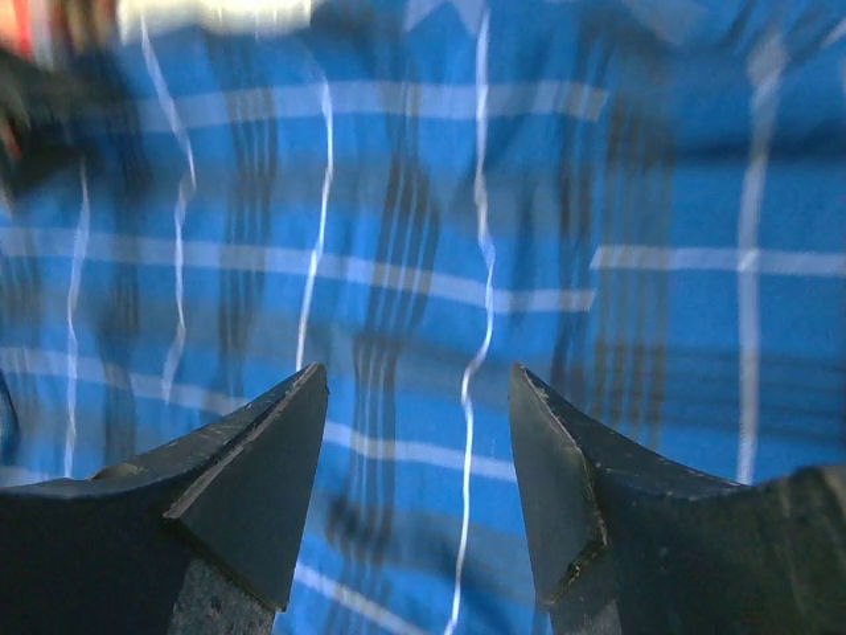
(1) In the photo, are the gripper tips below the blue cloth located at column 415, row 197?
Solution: yes
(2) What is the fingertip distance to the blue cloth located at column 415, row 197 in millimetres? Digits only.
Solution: 185
